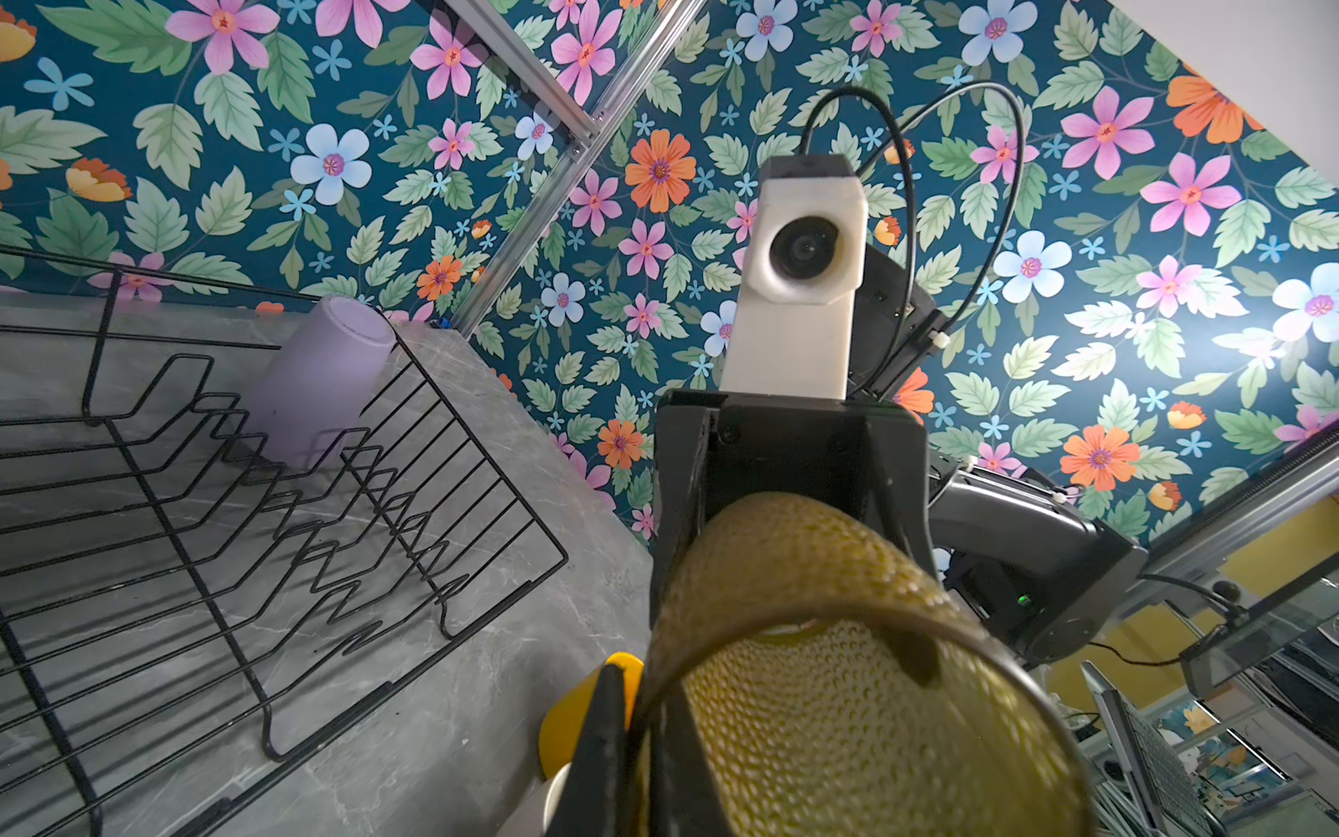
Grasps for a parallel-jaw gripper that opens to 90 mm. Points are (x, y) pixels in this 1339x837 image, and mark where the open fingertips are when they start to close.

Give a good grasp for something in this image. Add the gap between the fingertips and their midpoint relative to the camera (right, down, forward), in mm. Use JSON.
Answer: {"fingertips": [[285, 318], [391, 375]], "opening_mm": 84, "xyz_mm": [-257, -60, 398]}

